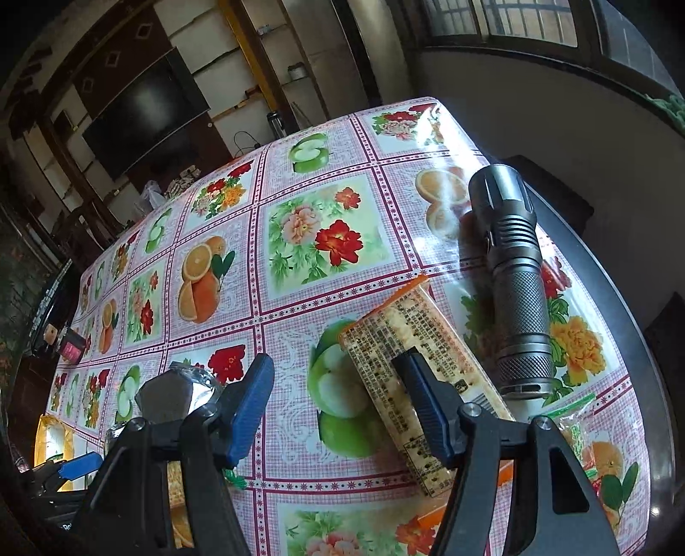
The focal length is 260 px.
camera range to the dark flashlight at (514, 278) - 4.7 in
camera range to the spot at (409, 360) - 4.0 in
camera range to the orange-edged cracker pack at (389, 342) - 5.2 in
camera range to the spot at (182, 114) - 57.6 in
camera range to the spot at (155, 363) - 8.4 in
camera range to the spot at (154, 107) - 52.0 in
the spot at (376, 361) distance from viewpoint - 5.1 in
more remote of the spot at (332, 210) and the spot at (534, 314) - the spot at (332, 210)
